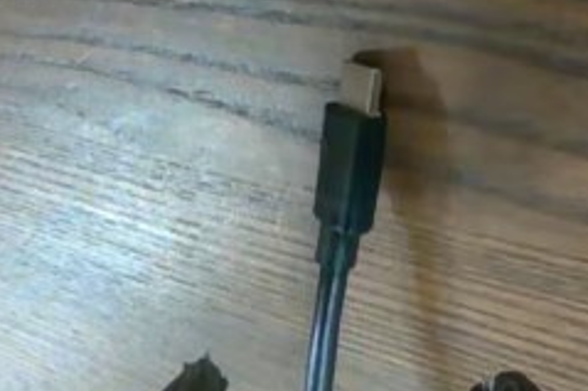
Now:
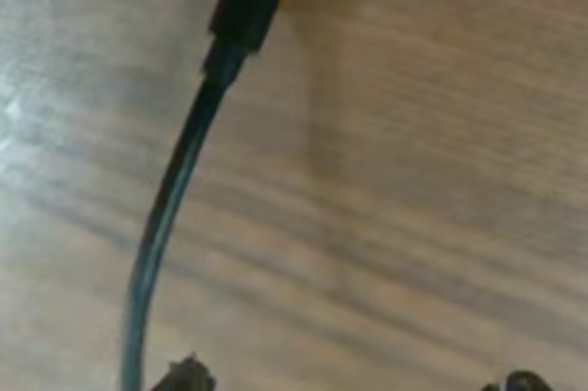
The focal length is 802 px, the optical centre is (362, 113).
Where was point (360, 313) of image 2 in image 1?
out of view
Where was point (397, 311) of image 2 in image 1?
out of view
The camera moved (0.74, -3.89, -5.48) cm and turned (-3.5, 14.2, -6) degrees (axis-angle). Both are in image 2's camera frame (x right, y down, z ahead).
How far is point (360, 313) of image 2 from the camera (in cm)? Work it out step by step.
Match in image 1: out of view, so can't triangulate
Depth ≈ 16.9 cm
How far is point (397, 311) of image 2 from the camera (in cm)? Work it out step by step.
Match in image 1: out of view, so can't triangulate
Depth ≈ 16.6 cm
